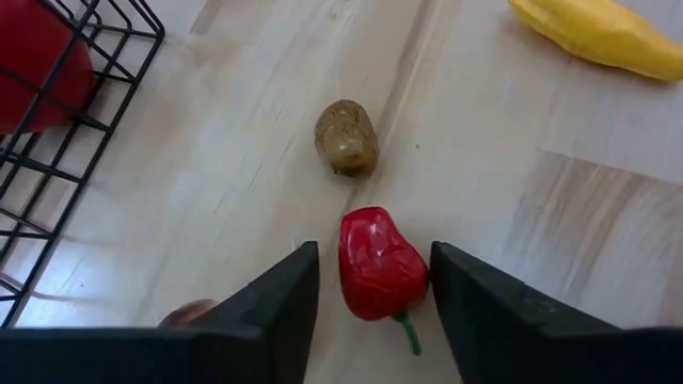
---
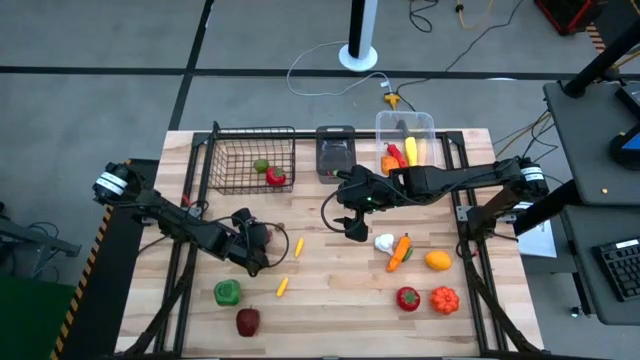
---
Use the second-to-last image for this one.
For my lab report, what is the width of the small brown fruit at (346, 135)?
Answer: 2.2 cm
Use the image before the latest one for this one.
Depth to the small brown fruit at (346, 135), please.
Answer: 12.1 cm
